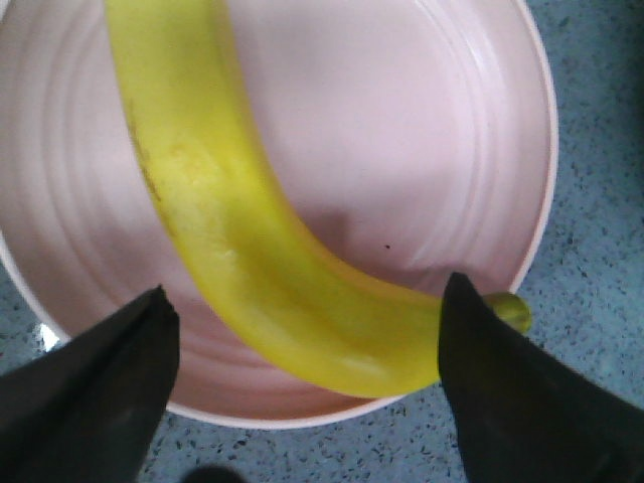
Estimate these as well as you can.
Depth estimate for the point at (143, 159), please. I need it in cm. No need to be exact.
~14 centimeters.
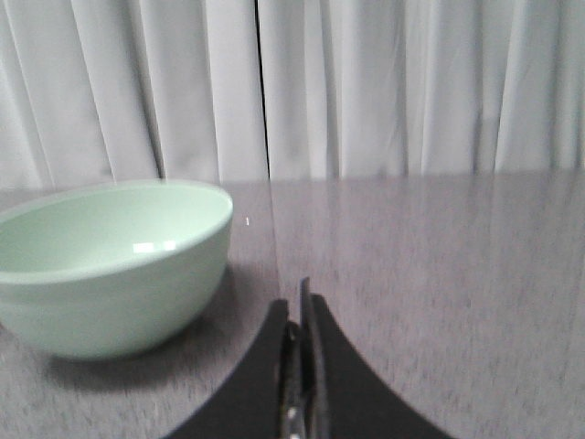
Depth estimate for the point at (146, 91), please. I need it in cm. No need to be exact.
~77 centimeters.
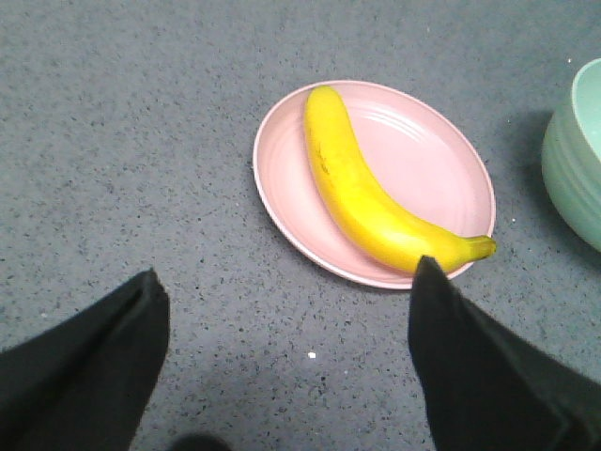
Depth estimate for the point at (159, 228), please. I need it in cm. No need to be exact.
~32 centimeters.
